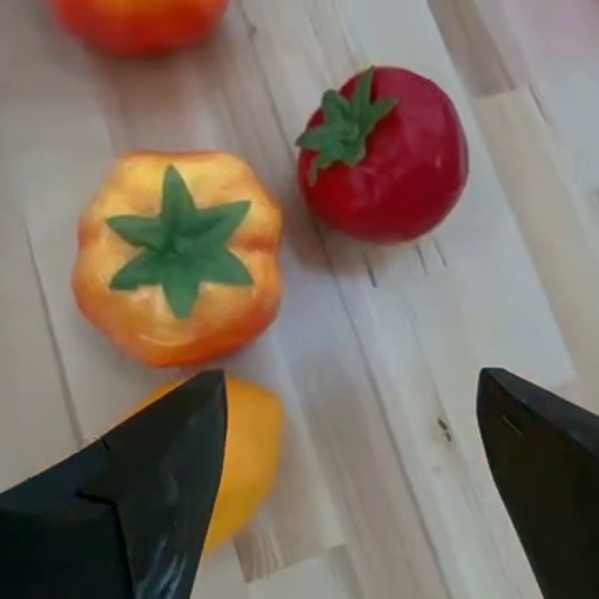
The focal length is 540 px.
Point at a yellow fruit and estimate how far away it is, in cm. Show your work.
Location: (253, 405)
Edge pixels: (238, 532), (257, 387)
Size in the image = sqrt((257 - 238)^2 + (532 - 387)^2) = 146 px
Actual size ≈ 5.2 cm
Distance = focal length * actual size / size in the image = 540 * 5.2 / 146 = 19.2 cm
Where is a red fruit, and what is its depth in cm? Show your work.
Location: (383, 140)
Edge pixels: (342, 230), (430, 80)
Size in the image = sqrt((430 - 342)^2 + (230 - 80)^2) = 174 px
Actual size ≈ 6.5 cm
Distance = focal length * actual size / size in the image = 540 * 6.5 / 174 = 20.2 cm
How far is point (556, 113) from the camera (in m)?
0.287
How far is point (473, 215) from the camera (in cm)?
26.6
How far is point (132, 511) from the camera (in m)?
0.063
